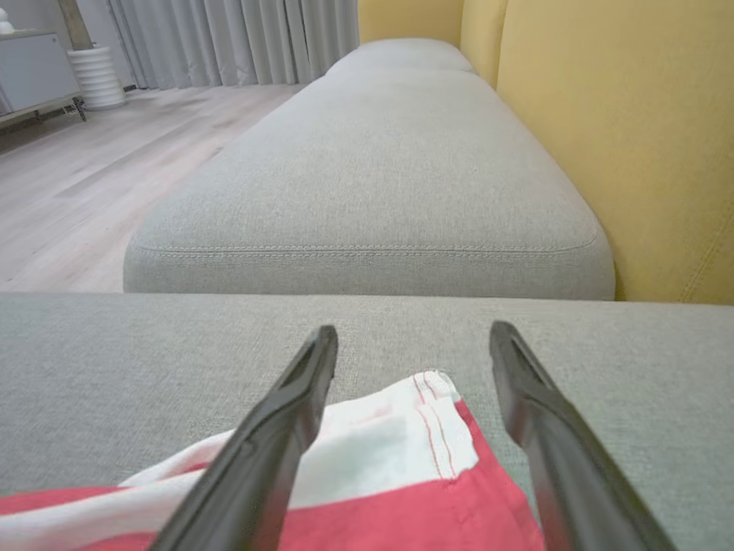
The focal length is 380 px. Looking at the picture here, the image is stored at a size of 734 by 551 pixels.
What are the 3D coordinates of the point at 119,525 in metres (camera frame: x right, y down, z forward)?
(-0.079, 0.079, 0.119)

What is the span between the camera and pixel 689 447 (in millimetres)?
140

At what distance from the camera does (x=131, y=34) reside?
3211mm

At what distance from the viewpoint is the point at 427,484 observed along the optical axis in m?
0.14

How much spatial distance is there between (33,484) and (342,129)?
56.5cm

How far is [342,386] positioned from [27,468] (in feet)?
0.44

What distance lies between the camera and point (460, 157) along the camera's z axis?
1.673 ft

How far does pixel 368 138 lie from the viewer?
57.3 centimetres

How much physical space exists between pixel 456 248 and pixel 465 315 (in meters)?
0.15

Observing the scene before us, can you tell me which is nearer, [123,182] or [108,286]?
[108,286]

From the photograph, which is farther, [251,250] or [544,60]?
[544,60]

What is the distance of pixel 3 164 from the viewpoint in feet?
6.34

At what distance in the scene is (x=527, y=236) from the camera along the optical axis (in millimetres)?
374

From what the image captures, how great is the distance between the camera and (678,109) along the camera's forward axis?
32.7 cm

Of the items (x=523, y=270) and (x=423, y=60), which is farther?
(x=423, y=60)

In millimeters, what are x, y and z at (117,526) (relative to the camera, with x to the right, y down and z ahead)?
(-79, 79, 119)

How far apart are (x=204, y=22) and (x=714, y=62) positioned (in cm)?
365.8

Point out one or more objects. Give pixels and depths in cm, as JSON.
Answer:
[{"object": "mustard-yellow padded backrest", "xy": [720, 154], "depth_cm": 28.3}]
